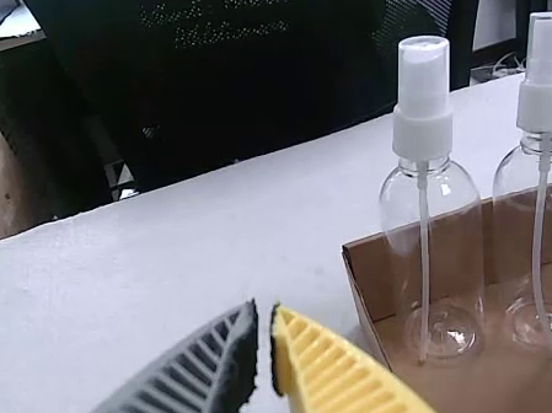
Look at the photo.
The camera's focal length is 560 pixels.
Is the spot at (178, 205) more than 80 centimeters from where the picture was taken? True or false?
false

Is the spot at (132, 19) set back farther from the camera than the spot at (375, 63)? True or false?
false

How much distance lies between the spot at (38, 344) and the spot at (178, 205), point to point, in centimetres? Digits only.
15.4

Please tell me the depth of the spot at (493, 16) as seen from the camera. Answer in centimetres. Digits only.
192.7

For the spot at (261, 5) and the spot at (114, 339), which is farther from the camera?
spot at (261, 5)

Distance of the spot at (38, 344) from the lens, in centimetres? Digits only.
37.5

